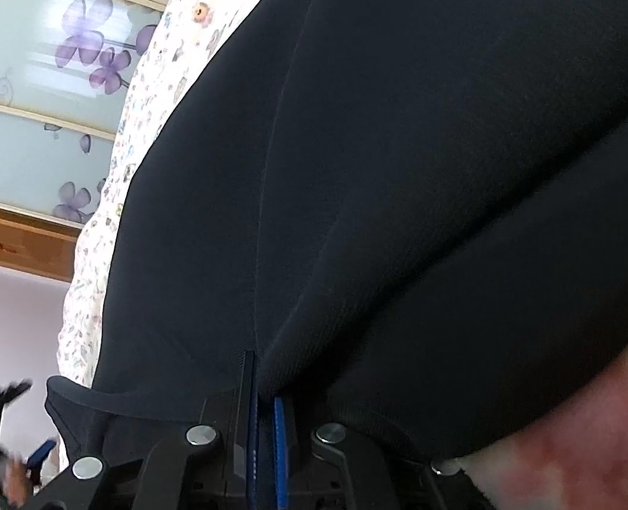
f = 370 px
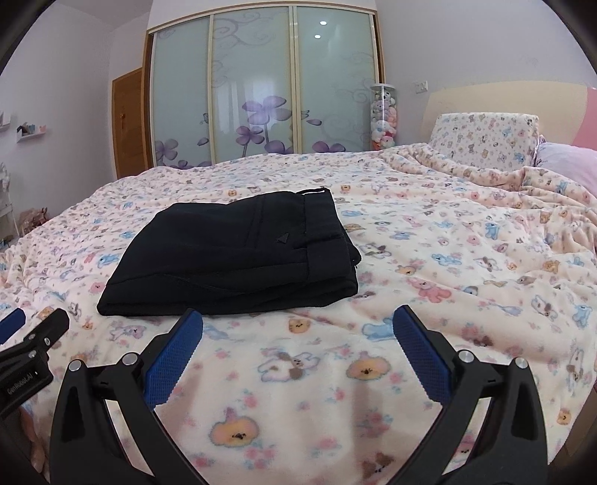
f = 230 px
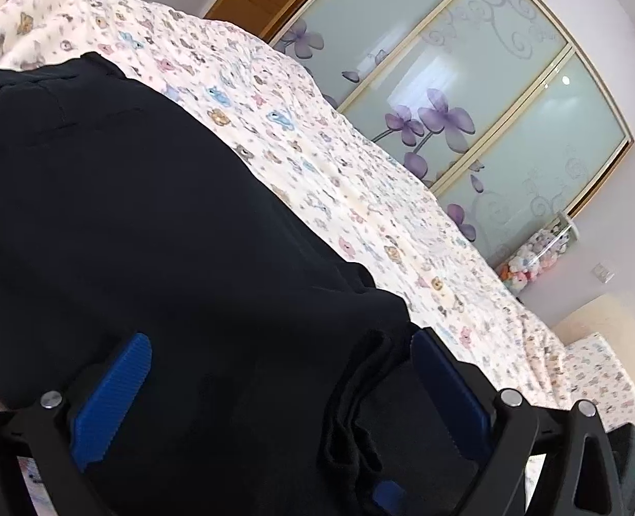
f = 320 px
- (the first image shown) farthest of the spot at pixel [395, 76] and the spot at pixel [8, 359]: the spot at pixel [8, 359]
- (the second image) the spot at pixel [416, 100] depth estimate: 1.37 meters
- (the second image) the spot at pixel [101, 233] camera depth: 0.40 meters
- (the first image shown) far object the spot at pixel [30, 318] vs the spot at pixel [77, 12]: the spot at pixel [30, 318]
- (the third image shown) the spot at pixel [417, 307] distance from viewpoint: 0.39 meters
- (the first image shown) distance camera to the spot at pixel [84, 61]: 1.50 meters
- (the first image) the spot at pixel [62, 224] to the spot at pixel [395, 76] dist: 2.60 meters
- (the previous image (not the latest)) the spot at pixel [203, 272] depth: 0.22 meters
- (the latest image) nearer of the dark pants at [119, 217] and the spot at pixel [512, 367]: the dark pants at [119, 217]
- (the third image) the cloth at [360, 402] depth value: 0.17 meters
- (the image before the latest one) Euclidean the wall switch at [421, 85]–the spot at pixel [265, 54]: 1.45 meters
